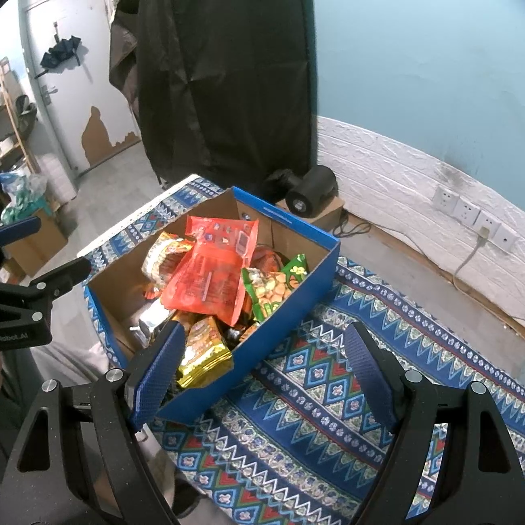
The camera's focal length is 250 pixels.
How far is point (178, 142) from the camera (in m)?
0.65
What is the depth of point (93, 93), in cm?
145.3
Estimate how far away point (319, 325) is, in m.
0.35
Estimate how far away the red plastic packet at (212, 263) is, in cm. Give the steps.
Real size: about 13.0 cm
Endpoints: (198, 312), (225, 219)
Size in the image = sqrt((225 - 198)^2 + (312 - 219)^2) = 97 px
Depth = focal length * real size / size in the image = 250 * 13.0 / 97 = 33.5 cm
